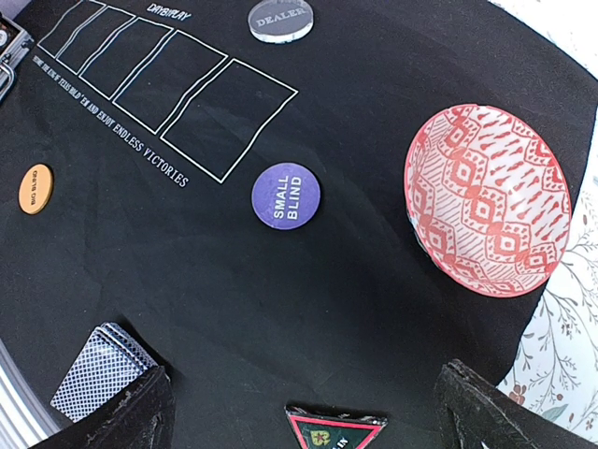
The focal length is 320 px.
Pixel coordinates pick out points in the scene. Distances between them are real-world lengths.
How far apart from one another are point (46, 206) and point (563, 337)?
462 millimetres

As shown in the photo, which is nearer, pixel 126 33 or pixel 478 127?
pixel 478 127

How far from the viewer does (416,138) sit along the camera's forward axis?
0.537 feet

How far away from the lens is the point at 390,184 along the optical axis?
0.709 feet

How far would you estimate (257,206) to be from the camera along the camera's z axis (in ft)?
0.709

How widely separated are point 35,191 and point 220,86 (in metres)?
0.204

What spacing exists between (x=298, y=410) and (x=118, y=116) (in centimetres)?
27.8

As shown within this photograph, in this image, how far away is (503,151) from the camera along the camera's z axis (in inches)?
7.31

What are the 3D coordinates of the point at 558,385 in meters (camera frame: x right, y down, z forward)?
(0.209, 0.132, 0.175)

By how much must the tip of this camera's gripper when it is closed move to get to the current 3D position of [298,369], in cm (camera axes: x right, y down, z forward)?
(-0.3, 4.3, 10.0)

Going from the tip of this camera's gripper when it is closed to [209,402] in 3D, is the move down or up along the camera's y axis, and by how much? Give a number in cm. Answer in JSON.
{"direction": "down", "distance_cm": 7.2}

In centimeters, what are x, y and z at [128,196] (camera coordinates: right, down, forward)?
(-13.6, -2.0, 22.5)

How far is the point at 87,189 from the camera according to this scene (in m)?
0.229

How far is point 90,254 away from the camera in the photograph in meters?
0.217

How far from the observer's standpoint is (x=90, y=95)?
252mm

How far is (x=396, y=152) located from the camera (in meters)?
0.221

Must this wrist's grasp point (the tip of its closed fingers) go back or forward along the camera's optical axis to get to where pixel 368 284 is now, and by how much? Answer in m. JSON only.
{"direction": "forward", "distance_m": 0.109}

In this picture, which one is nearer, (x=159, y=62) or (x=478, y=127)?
(x=478, y=127)

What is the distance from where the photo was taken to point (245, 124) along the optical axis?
0.762 ft

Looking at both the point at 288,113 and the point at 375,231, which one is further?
the point at 288,113

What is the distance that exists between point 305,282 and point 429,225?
88 millimetres

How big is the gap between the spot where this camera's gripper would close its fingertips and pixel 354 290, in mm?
114

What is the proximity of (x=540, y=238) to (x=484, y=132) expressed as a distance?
0.260ft

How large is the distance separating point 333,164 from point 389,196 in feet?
0.149

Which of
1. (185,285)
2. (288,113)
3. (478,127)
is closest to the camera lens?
(478,127)

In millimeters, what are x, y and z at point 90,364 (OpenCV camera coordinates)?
(-149, 100, 175)

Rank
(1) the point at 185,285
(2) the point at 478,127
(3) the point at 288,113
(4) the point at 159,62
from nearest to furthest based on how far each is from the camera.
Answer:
(2) the point at 478,127, (1) the point at 185,285, (3) the point at 288,113, (4) the point at 159,62
